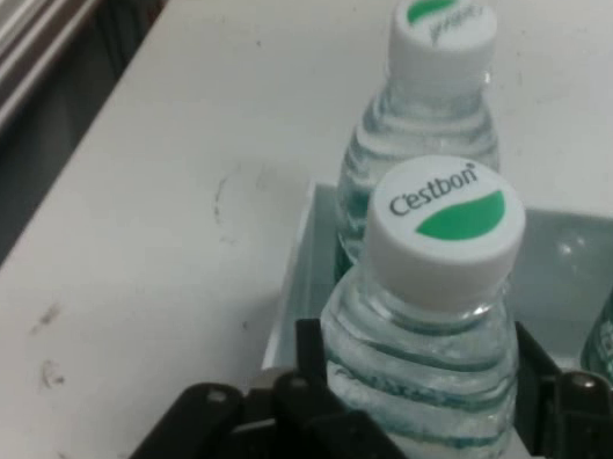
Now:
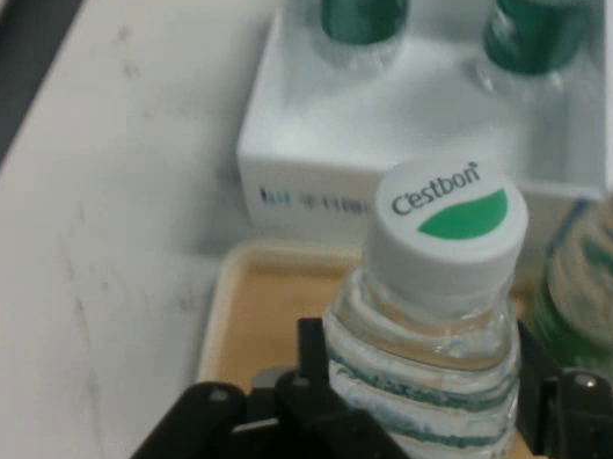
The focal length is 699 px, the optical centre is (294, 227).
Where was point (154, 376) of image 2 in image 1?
out of view
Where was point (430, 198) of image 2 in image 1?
moved
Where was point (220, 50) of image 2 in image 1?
[187, 349]
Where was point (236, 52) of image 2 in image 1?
[211, 354]
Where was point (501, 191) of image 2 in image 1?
moved
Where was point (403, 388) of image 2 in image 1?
moved
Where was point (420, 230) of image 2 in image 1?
moved
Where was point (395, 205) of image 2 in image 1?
moved
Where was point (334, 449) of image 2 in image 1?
on the gripper
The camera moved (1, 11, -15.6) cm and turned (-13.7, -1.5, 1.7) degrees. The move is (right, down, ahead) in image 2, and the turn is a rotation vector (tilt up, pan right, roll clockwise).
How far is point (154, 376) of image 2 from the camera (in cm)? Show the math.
Match in image 1: out of view, so can't triangulate
Depth by eye ≈ 40.4 cm
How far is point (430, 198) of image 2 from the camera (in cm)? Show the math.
Match in image 1: it moved, so can't triangulate
Depth by eye ≈ 15.0 cm
